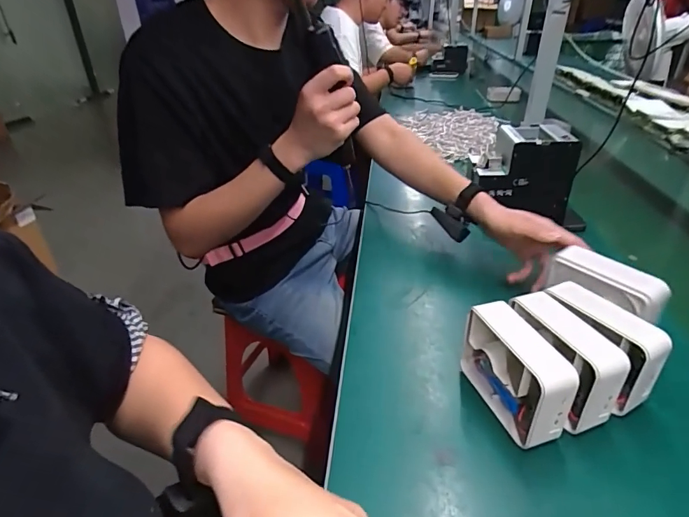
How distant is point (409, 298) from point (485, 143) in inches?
30.28

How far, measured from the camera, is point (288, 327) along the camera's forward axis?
882 millimetres

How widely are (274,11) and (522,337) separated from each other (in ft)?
2.172

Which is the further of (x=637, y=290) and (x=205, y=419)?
(x=637, y=290)

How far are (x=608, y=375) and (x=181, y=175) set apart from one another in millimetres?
618

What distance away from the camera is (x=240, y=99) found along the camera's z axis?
0.773m

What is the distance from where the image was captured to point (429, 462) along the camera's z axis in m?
0.416

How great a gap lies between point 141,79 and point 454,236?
1.813 ft

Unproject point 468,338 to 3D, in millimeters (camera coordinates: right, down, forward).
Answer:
(141, 90, 481)

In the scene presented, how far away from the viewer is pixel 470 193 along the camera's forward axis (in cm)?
68.9

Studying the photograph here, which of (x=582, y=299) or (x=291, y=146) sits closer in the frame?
(x=582, y=299)

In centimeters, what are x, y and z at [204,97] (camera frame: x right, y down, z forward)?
(-23.2, -26.8, 70.8)

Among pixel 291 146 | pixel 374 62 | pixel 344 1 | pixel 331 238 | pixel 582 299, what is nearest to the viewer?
pixel 582 299

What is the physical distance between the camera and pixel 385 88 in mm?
1965

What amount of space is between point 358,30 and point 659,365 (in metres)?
1.904

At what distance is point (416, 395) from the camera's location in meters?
0.489

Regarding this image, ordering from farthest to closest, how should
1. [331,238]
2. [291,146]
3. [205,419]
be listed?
1. [331,238]
2. [291,146]
3. [205,419]

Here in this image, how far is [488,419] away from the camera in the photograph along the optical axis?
45.7 centimetres

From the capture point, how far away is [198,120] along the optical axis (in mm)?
709

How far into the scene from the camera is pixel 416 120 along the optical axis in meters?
1.490

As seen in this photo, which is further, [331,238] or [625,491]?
[331,238]

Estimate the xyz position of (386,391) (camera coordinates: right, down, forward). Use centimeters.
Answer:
(4.8, 15.5, 49.5)

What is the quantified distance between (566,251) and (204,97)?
603 millimetres
